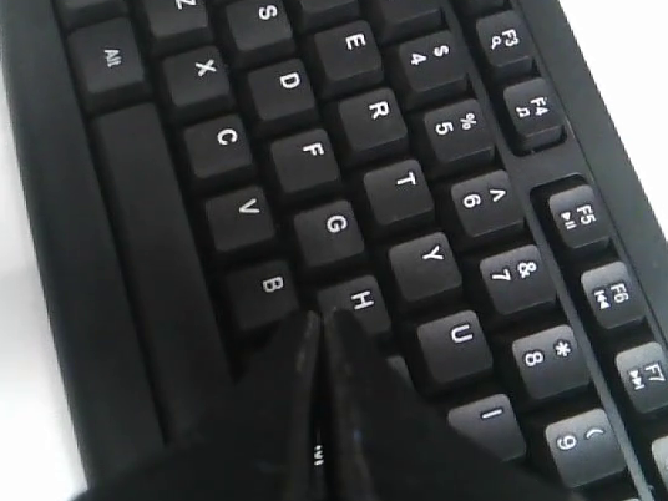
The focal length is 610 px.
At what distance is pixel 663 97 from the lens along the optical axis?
0.18m

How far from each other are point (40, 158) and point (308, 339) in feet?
0.30

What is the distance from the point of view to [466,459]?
0.221 ft

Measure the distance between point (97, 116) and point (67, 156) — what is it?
12 mm

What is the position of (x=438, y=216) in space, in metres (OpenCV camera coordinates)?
(0.025, -0.008, 0.149)

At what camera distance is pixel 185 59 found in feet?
0.49

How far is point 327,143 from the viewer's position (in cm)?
14.7

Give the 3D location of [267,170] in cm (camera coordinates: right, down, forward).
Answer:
(-1.6, -1.9, 14.7)

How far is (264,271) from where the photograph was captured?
0.466 feet

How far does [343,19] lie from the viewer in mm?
154

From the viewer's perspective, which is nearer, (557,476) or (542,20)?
(557,476)

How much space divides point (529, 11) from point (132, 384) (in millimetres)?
133

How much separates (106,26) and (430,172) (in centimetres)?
8.9

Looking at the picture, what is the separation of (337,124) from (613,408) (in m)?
0.09

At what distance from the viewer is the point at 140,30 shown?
15.2 centimetres

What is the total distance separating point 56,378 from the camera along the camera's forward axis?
154 mm

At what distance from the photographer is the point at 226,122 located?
147 millimetres

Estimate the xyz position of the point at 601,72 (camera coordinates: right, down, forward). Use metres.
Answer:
(0.077, -0.052, 0.180)
